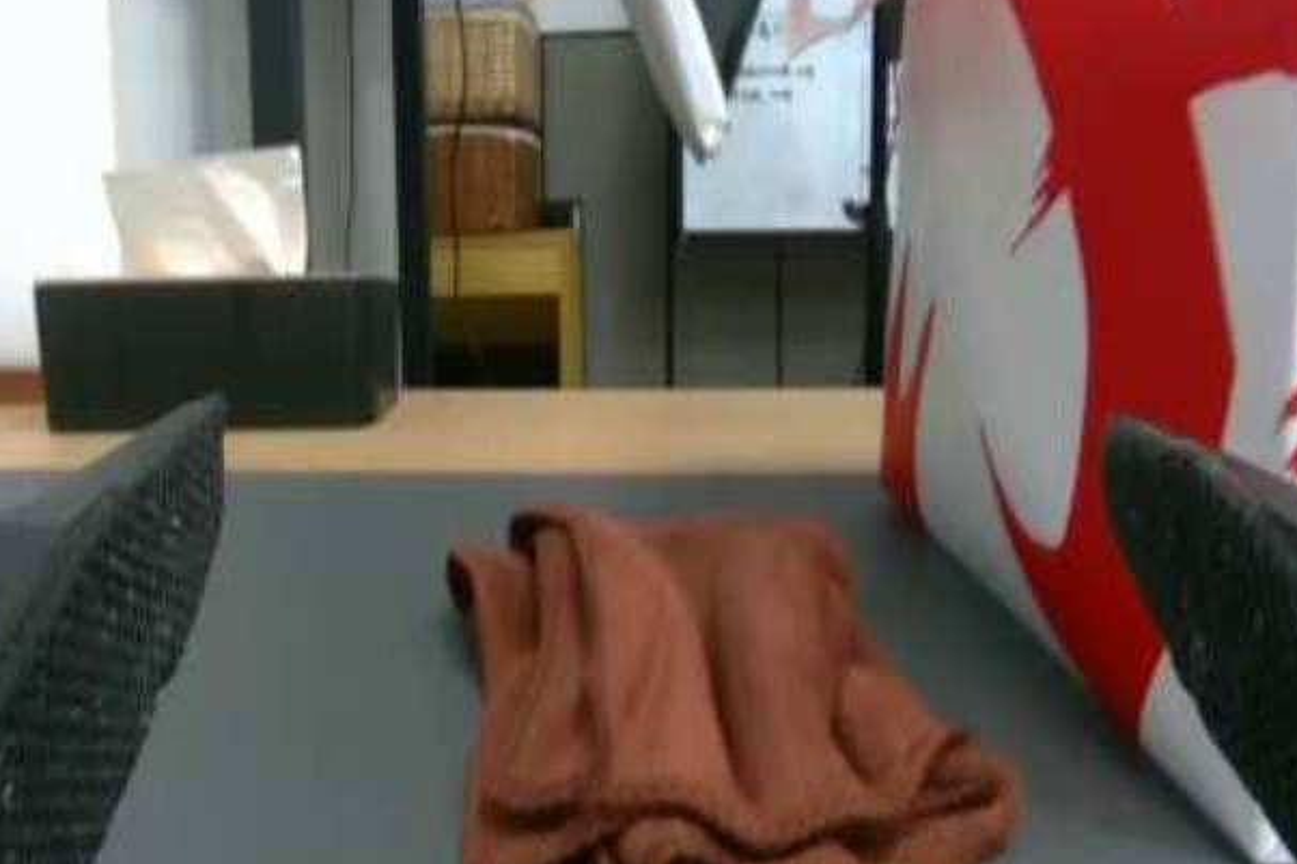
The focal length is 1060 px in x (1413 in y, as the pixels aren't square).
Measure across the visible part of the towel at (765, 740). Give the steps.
Physical size ≈ 13.3 cm
Edges: (480, 723), (994, 754)
Size in the image = √((994 - 480)² + (754 - 723)²) = 515 px
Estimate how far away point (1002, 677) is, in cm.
33.3
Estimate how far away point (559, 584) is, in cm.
32.8
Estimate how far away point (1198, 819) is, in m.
0.26
